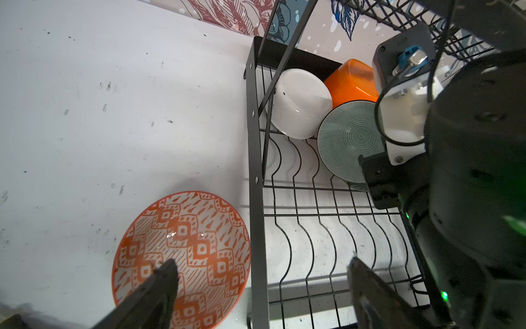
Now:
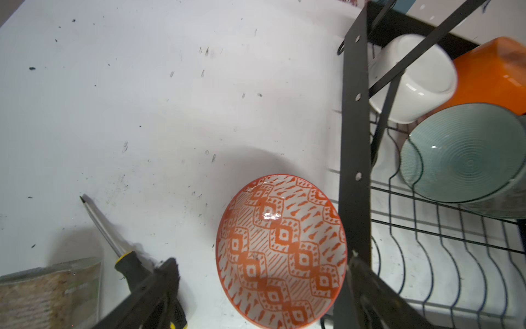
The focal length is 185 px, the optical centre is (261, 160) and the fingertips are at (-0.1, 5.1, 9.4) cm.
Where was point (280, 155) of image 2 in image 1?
[195, 174]
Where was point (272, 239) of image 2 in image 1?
[189, 256]
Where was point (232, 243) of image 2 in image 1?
[141, 271]
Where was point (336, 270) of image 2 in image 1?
[243, 267]
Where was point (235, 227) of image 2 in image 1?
[144, 254]
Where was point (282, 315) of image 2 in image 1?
[193, 325]
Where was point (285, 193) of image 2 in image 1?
[195, 208]
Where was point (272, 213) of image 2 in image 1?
[187, 231]
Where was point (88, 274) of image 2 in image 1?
out of view
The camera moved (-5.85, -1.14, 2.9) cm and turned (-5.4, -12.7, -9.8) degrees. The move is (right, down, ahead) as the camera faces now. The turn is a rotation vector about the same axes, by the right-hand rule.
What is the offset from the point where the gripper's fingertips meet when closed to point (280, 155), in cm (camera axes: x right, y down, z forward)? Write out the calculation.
Same point in image 1: (195, 174)
Lens distortion: small
With the camera's turn undone = (195, 174) rotated by (5.4, 12.7, 9.8) degrees = (238, 149)
Shift in x = 238 − 280 = -42 px
Pixels from centre = 238 − 261 = -23 px
Depth = (focal length × move right − pixels from centre × move ahead) / shift = (185 × (-5.85) − (-23) × 2.9) / (-42) = (-1082.25 − (-66.7)) / (-42) = -1015.55 / (-42) = 24.2 cm
Right of the camera = (x − centre x) × depth / focal length = (280 − 261) × 24.2 / 185 = 2.5 cm
Down from the camera = (y − centre y) × depth / focal length = (155 − 160) × 24.2 / 185 = -0.7 cm
Offset = (right, down, depth) − fingertips = (2.5, -0.7, 24.2) − (-0.1, 5.1, 9.4) = (2.6, -5.8, 14.8) cm
Would closing now pinch that exact spot? no
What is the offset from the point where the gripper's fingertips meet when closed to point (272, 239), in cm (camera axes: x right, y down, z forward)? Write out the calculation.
Same point in image 1: (189, 256)
Lens distortion: small
With the camera's turn undone = (189, 256) rotated by (5.4, 12.7, 9.8) degrees = (223, 221)
Shift in x = 223 − 272 = -49 px
Pixels from centre = 223 − 261 = -38 px
Depth = (focal length × move right − pixels from centre × move ahead) / shift = (185 × (-5.85) − (-38) × 2.9) / (-49) = (-1082.25 − (-110.2)) / (-49) = -972.05 / (-49) = 19.8 cm
Right of the camera ≈ 1.1 cm
Down from the camera ≈ 7.9 cm
Offset = (right, down, depth) − fingertips = (1.1, 7.9, 19.8) − (-0.1, 5.1, 9.4) = (1.2, 2.8, 10.4) cm
Would closing now pinch that exact spot? no
